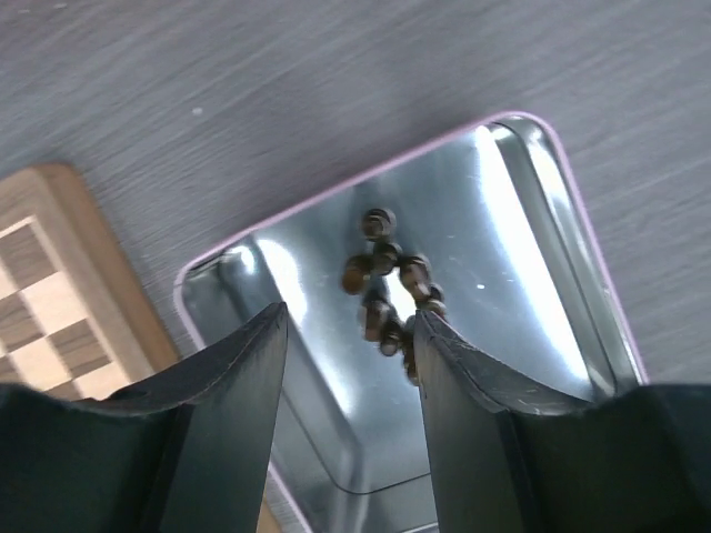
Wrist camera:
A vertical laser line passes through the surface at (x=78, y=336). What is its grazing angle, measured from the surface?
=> 89 degrees
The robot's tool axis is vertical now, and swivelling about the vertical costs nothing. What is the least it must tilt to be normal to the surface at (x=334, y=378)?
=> 1 degree
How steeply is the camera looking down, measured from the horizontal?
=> 75 degrees
